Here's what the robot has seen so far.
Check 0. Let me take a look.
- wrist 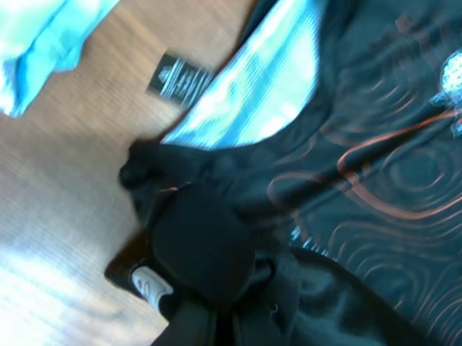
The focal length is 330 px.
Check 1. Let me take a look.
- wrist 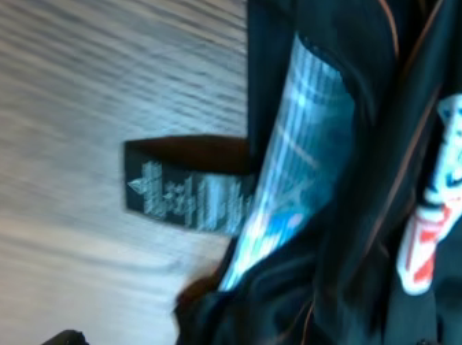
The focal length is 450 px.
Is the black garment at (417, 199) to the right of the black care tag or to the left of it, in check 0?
right
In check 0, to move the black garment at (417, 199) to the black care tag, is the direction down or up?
up
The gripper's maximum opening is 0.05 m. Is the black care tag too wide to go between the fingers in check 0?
no
